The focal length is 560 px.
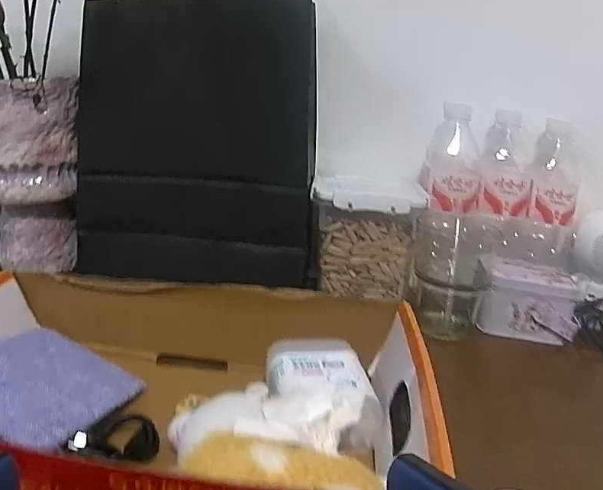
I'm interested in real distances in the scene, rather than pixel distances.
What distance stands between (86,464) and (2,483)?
0.404 feet

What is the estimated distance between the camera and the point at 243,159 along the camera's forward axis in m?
0.57

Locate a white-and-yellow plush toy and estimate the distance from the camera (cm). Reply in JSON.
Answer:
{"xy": [280, 446], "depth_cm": 26.3}

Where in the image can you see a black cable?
(120, 436)

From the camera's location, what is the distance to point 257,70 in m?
0.54

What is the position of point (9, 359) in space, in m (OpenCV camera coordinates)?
(-0.192, 0.073, 0.335)

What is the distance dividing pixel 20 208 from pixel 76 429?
38.1 centimetres

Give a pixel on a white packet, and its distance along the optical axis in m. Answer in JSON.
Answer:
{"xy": [315, 372], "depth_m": 0.364}

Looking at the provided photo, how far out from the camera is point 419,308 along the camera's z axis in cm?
56.7

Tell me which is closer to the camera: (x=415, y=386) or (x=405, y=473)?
(x=405, y=473)

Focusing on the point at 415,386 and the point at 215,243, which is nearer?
the point at 415,386

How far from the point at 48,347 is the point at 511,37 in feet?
1.92

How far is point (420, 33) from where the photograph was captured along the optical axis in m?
0.62

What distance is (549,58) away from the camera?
0.61 m

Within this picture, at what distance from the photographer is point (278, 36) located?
530mm

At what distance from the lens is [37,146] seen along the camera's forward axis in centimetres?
57.9

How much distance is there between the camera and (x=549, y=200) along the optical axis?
23.82 inches

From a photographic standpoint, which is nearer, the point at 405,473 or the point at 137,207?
the point at 405,473

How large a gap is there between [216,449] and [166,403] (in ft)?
0.48

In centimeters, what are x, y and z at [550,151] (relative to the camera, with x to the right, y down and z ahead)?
(29.2, -11.5, 61.4)
